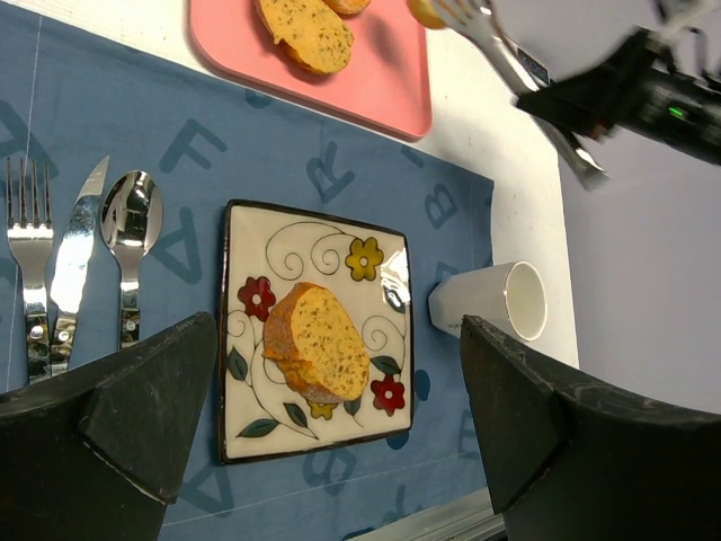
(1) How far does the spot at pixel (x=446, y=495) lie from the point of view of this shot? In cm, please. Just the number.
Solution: 50.3
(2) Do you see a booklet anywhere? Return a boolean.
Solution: false
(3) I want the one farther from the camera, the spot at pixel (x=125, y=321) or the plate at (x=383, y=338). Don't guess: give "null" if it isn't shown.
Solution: plate at (x=383, y=338)
